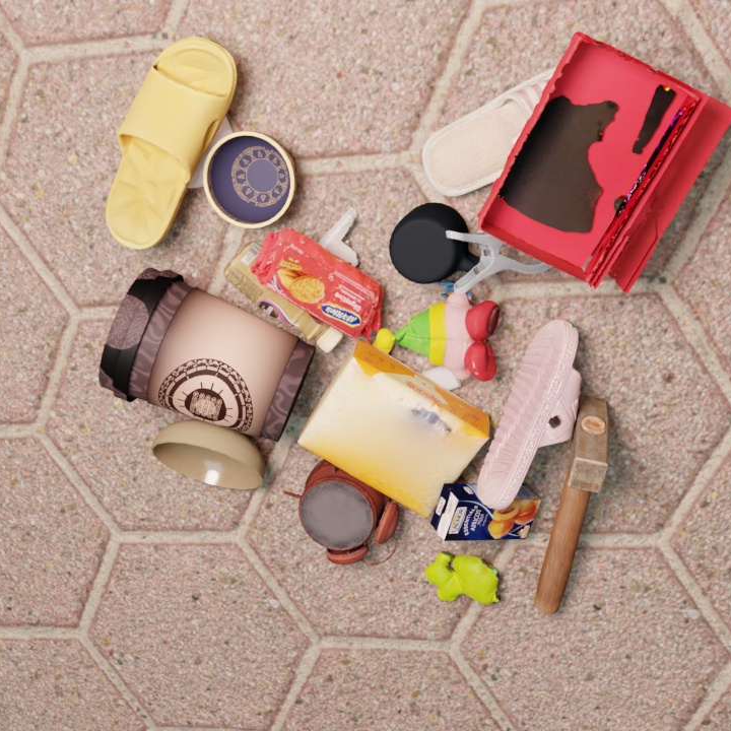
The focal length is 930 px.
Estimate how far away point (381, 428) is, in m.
1.12
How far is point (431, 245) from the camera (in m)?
1.04
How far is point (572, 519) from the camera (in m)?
1.13
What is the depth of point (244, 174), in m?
1.09
